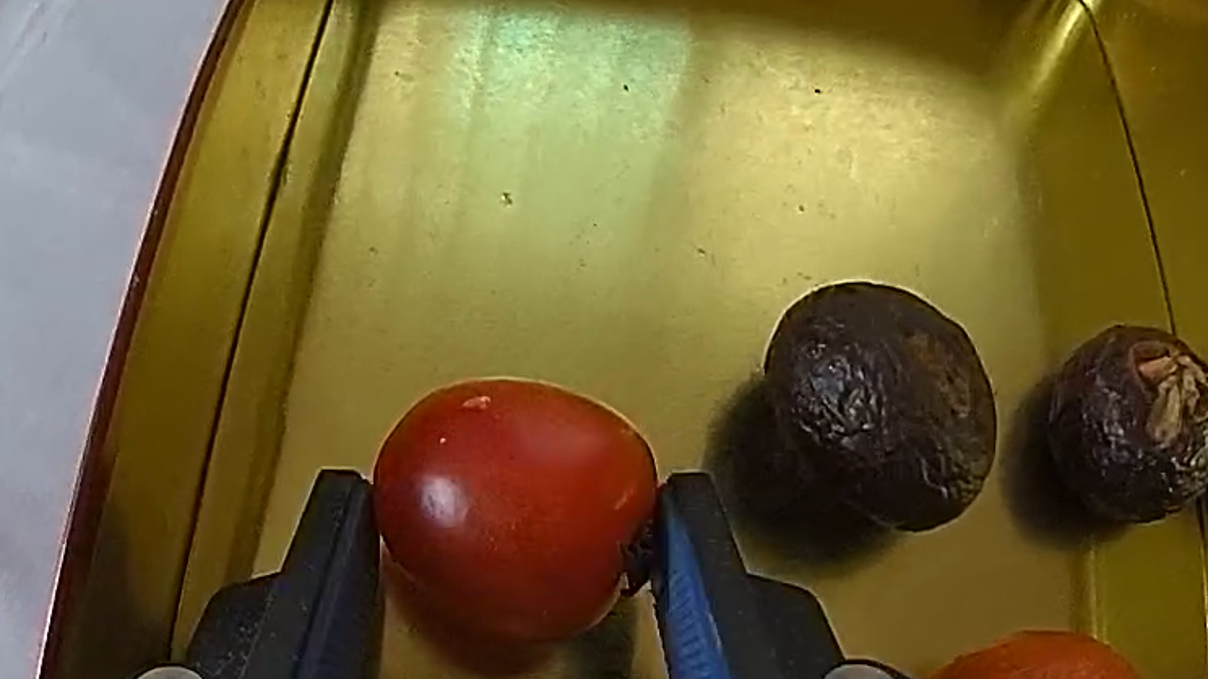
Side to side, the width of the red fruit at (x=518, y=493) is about 3.2 centimeters.
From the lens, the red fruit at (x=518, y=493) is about 11.0 centimeters away.
